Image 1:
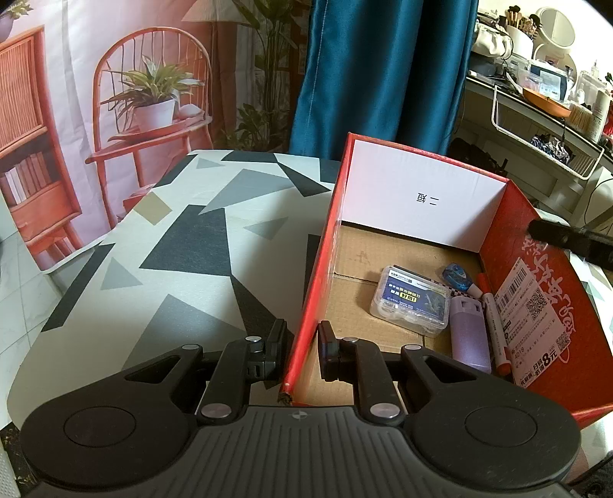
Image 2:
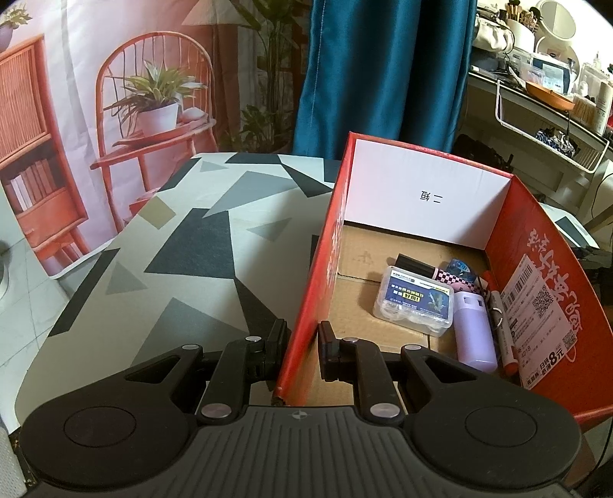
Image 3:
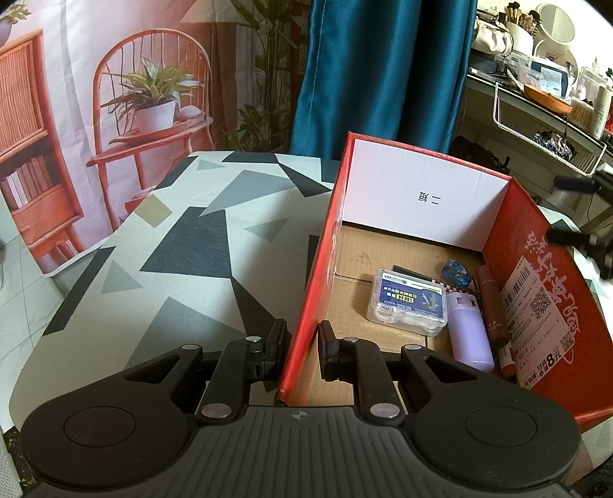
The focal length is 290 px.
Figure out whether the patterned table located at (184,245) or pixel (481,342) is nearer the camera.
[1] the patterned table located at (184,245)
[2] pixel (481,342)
2
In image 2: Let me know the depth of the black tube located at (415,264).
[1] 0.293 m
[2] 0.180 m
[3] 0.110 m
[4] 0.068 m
1
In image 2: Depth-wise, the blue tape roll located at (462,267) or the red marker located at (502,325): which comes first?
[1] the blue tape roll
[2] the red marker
2
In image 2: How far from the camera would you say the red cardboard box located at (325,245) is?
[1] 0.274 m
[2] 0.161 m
2
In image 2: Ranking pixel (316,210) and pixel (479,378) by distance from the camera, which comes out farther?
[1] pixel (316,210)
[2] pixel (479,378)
1
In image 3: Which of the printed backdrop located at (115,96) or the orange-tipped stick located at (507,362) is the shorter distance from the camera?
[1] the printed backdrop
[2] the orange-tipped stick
2
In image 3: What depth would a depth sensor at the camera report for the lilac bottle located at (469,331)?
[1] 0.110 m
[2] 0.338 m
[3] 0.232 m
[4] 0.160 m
3
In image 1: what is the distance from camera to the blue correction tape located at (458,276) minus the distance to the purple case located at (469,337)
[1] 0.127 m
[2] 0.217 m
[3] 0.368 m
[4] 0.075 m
4
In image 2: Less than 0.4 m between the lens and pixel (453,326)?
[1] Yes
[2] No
1
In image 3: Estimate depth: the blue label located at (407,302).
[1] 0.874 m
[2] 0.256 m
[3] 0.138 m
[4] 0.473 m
2
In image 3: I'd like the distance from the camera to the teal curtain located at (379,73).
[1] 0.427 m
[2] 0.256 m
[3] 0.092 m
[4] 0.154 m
1
